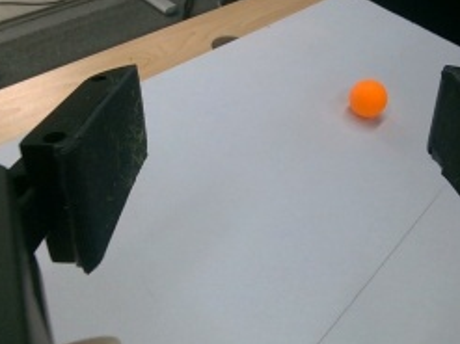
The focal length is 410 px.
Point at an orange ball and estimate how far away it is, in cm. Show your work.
Location: (367, 97)
Edge pixels: (367, 80), (367, 118)
Span in the image = 118 - 80 = 38 px
Physical span ≈ 3.9 cm
Distance from the camera = focal length · physical span / span in the image = 410 · 3.9 / 38 = 42.1 cm
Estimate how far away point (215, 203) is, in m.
0.338
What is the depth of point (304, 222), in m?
0.336
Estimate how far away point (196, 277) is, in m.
0.290
